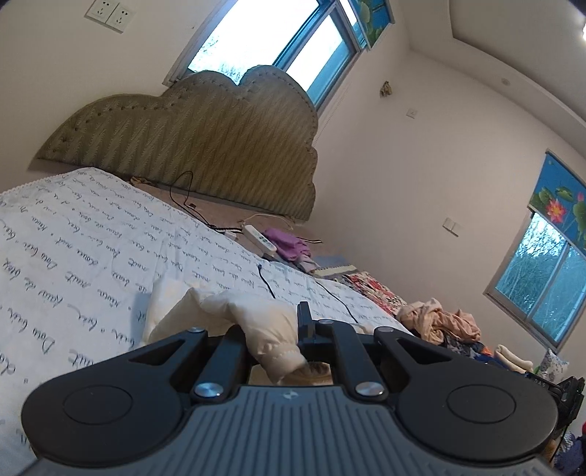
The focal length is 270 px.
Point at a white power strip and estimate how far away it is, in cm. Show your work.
Position in the image: (249, 230)
Edge pixels: (244, 226), (275, 254)
Span in pixels = √((275 - 244)² + (254 - 226)²) = 42 px
True span ≈ 18.4 cm
Depth = focal length × true span / span in pixels = 270 × 18.4 / 42 = 118.3 cm
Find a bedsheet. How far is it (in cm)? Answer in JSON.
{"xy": [86, 243], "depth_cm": 40.5}
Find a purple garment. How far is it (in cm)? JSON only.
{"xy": [289, 246], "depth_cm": 125.2}
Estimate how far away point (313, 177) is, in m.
2.188
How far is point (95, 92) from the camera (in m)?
0.647
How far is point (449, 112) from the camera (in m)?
1.992
